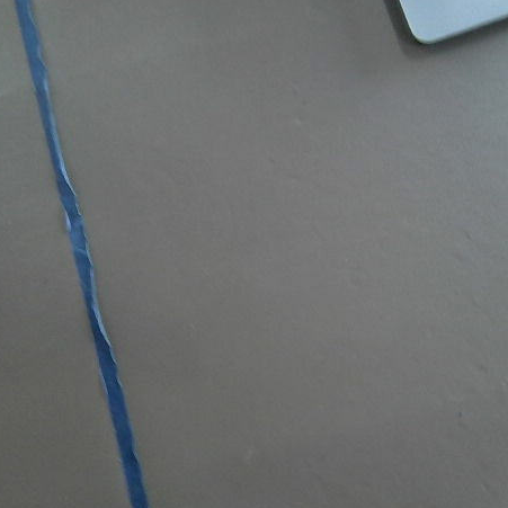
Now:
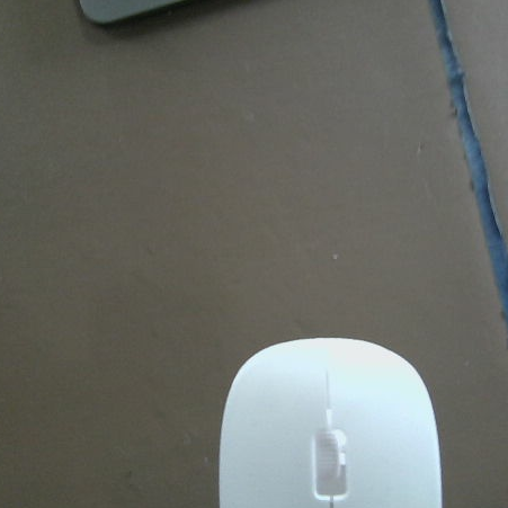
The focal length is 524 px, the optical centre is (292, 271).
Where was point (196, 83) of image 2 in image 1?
[498, 89]
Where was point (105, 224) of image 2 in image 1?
[429, 214]
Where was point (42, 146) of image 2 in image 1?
[373, 149]
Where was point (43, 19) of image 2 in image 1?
[366, 36]
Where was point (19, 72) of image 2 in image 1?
[350, 85]
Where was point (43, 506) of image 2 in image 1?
[394, 442]
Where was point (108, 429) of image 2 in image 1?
[442, 381]
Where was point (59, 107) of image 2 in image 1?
[385, 114]
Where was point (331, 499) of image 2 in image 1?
out of view
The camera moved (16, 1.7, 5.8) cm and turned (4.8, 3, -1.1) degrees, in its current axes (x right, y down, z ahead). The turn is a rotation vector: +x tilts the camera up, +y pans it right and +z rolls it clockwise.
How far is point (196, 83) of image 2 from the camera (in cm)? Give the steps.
Match in image 1: (498, 89)
Lens distortion: small
With the camera's turn undone = (498, 89) rotated by (-4.8, -3, 1.1) degrees = (465, 143)
Parallax in x = 465 - 196 = 269 px
Pixels from centre = 465 - 292 = 173 px
Depth = (focal length × move right - pixels from centre × move ahead) / parallax = (524 × 16 - 173 × 5.8) / 269 = (8384 - 1003.4) / 269 = 7380.6 / 269 = 27.4 cm
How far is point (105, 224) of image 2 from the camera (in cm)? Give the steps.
Match in image 1: (429, 214)
Lens distortion: small
With the camera's turn undone = (429, 214) rotated by (-4.8, -3, 1.1) degrees = (400, 261)
Parallax in x = 400 - 105 = 295 px
Pixels from centre = 400 - 292 = 108 px
Depth = (focal length × move right - pixels from centre × move ahead) / parallax = (524 × 16 - 108 × 5.8) / 295 = (8384 - 626.4) / 295 = 7757.6 / 295 = 26.3 cm
